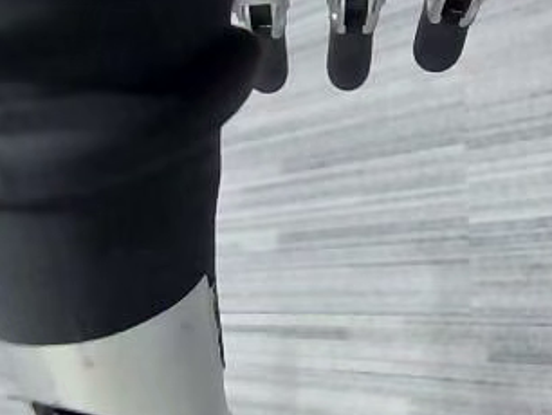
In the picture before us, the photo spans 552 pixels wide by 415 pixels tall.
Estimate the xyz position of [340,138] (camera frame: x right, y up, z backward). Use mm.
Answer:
(89, 97, -740)

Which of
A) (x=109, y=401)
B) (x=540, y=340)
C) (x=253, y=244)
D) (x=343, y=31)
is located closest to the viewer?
(x=109, y=401)

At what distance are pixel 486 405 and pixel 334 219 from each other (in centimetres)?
28.1

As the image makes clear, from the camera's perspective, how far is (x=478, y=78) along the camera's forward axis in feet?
2.083

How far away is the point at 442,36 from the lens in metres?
0.161

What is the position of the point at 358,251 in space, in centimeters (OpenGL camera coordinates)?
(10.5, -5.5, -68.9)

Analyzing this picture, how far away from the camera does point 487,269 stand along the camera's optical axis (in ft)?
1.927

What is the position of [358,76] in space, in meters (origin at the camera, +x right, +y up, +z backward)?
(0.031, 0.049, -0.199)

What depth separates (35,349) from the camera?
6.6 centimetres

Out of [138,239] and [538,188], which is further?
[538,188]

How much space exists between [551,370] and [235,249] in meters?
0.446

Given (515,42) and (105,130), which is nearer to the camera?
(105,130)

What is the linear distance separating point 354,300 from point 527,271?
20.5 cm

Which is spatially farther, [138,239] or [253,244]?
[253,244]

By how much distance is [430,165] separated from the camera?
2.134 ft

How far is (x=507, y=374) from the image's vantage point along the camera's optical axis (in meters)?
0.557

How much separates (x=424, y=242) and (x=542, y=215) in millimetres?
130

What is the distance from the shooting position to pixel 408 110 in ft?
2.238

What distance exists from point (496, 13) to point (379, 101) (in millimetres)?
172

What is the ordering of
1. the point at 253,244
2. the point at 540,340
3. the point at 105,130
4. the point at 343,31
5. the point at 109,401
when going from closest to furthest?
the point at 105,130, the point at 109,401, the point at 343,31, the point at 540,340, the point at 253,244

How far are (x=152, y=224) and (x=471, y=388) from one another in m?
0.592

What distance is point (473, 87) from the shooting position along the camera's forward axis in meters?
0.636

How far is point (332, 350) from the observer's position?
26.86 inches
